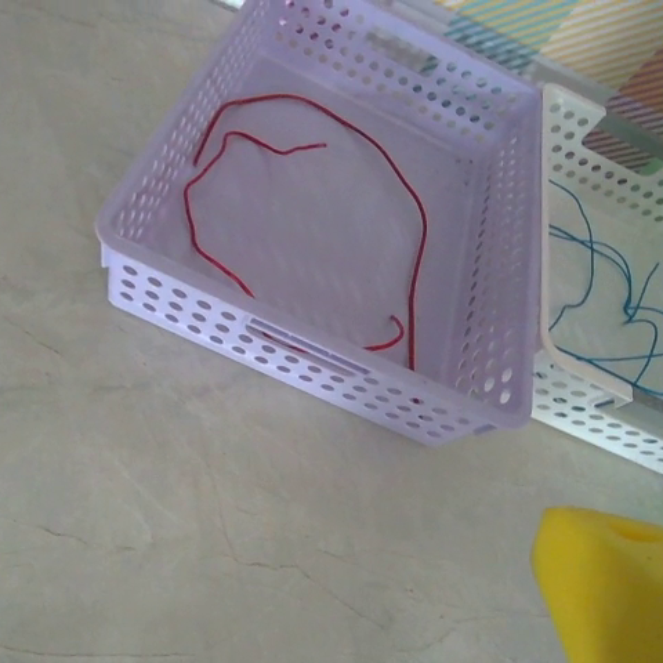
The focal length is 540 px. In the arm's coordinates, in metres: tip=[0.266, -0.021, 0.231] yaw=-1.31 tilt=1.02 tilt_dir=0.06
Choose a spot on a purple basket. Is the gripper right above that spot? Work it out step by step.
Purple basket: at (236, 325)
Where the gripper would land: (124, 614)
Gap right in the image ≈ 0.039 m
Gap up in the image ≈ 0.142 m
Image right, in the arm's axes = (cos(yaw), sin(yaw)) = (cos(-1.31), sin(-1.31)) = (0.258, -0.966)
Image up, in the arm's axes = (-sin(yaw), cos(yaw)) = (0.966, 0.258)
Move = gap right × image right + gap up × image up = 0.039 × (0.258, -0.966) + 0.142 × (0.966, 0.258) = (0.147, -0.001) m
Target = tip + move = (0.266, -0.021) + (0.147, -0.001) = (0.413, -0.022) m
Distance to move = √(0.147² + (-0.001)²) = 0.147 m
Lined up (within 0.02 m)? 0.147 ≥ 0.02, so no
